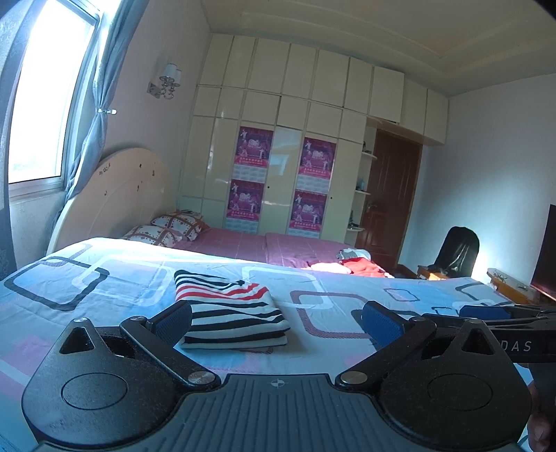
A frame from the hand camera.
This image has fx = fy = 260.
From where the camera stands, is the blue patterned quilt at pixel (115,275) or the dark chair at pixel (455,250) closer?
The blue patterned quilt.
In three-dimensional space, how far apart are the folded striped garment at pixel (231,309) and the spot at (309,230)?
9.2 ft.
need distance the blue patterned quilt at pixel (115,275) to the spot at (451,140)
13.4 ft.
